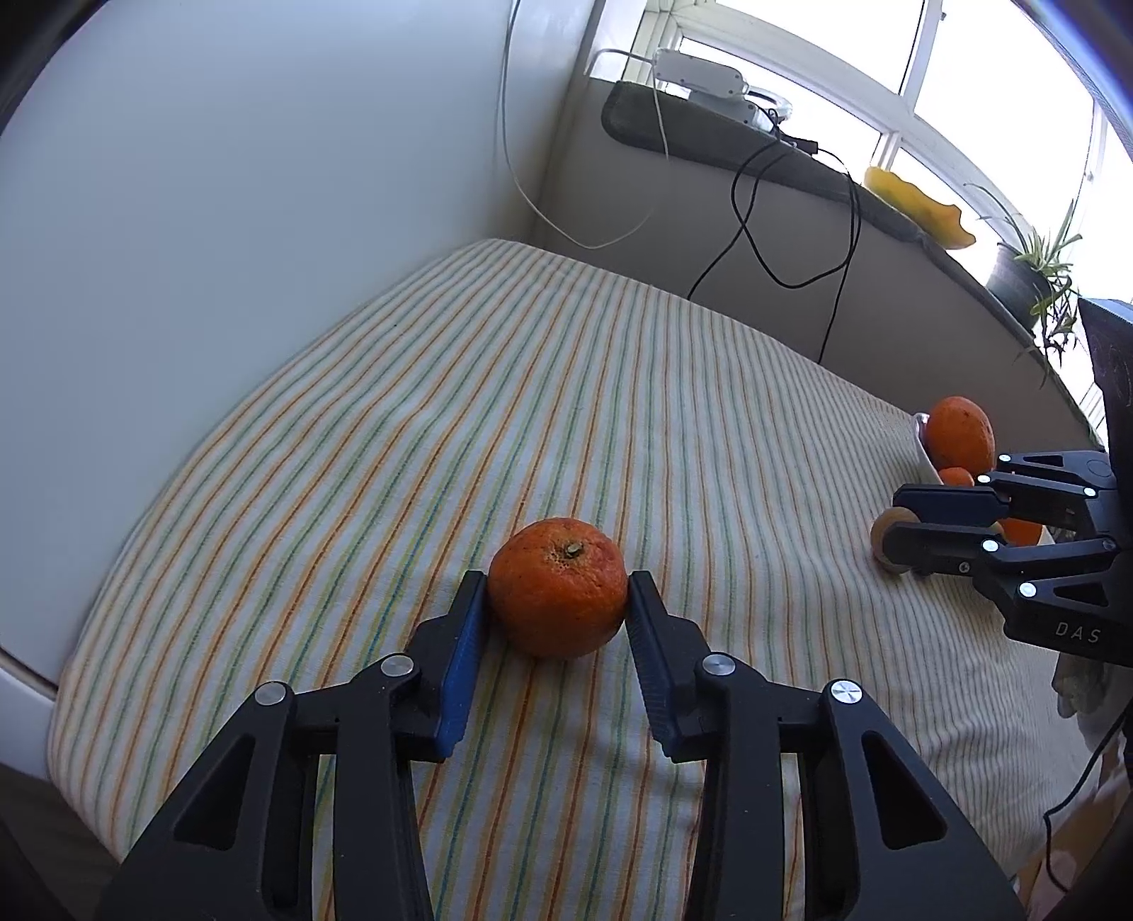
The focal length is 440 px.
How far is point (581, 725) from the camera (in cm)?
10.3
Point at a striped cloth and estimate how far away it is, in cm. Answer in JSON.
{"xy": [638, 397], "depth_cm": 21.9}
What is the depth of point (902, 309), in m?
0.416
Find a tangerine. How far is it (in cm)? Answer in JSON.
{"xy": [558, 597], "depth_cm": 10.0}
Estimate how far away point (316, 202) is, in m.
0.146
